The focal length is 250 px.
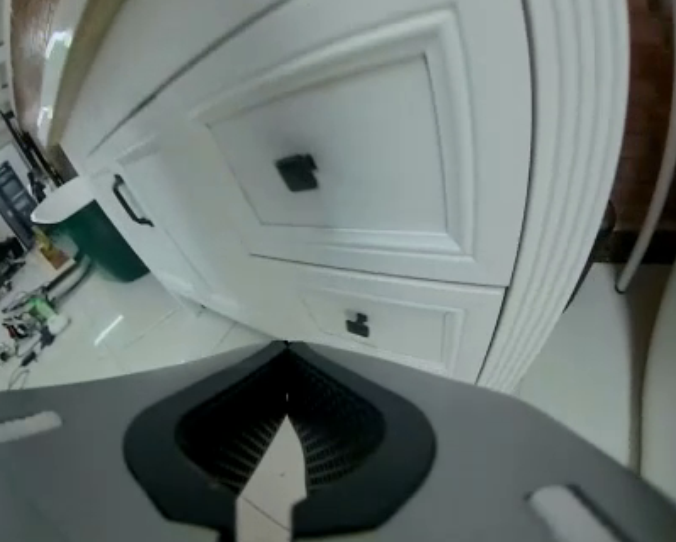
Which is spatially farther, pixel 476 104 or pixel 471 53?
pixel 476 104

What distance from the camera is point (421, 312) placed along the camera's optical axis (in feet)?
1.005

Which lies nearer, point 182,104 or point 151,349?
point 182,104

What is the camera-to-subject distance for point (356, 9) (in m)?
0.100

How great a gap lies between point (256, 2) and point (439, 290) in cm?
29.5

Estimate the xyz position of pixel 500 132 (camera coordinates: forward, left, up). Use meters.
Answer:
(0.135, -0.105, 0.080)

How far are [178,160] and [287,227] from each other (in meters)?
0.167

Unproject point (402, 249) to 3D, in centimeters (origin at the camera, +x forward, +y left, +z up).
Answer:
(24.2, -6.1, 1.9)

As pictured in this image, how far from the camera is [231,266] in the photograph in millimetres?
411

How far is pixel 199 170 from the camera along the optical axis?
260mm

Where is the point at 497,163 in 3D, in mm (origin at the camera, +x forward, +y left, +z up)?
(151, -109, 67)

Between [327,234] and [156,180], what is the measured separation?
0.935 ft

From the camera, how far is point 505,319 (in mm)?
265

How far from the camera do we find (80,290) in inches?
50.21

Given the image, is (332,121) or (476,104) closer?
(476,104)

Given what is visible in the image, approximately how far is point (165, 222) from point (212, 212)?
0.177 metres

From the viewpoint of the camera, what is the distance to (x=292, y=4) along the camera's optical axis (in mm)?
104

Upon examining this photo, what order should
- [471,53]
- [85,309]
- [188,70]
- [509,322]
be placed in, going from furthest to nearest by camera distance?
[85,309] → [509,322] → [188,70] → [471,53]

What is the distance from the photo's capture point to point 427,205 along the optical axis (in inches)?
7.81

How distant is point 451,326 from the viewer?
0.306 metres

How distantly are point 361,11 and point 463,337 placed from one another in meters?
0.344

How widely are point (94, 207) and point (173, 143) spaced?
1.214 metres

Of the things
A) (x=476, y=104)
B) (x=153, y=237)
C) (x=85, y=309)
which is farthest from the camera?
(x=85, y=309)
